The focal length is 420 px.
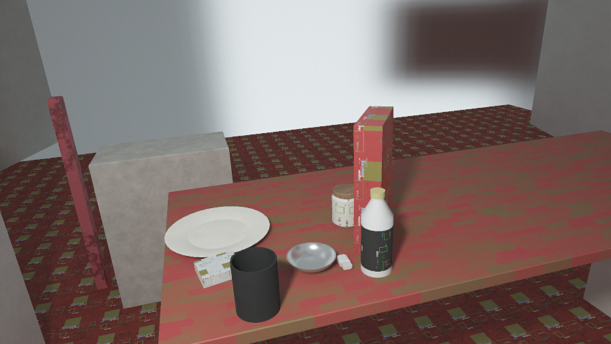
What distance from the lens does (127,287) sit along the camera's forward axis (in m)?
2.25

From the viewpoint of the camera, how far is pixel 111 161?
6.649 ft

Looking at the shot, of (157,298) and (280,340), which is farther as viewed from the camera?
(157,298)

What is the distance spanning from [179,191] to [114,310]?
4.326ft

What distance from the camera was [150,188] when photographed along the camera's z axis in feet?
6.92

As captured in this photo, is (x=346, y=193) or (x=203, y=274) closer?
(x=203, y=274)

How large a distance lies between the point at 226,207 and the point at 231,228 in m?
0.11

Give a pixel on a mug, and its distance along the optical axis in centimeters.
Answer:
(256, 285), 73.9 centimeters

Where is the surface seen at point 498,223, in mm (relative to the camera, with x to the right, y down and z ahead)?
(494, 132, 1071)

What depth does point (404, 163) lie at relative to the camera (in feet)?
4.96

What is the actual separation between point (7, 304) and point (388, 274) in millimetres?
1601

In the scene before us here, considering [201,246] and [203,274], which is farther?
[201,246]

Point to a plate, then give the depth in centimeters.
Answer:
(217, 231), 108.9 centimeters

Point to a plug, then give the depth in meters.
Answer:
(344, 261), 0.918 meters

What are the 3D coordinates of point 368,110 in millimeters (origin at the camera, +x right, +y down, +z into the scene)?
(148, -144, 983)

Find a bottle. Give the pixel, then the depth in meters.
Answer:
[376,236], 0.845 meters

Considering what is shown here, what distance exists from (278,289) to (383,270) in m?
0.23

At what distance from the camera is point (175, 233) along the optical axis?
1.07m

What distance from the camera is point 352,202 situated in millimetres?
1055

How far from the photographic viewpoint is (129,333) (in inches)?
83.23

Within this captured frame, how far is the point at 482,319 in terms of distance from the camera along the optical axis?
2092mm
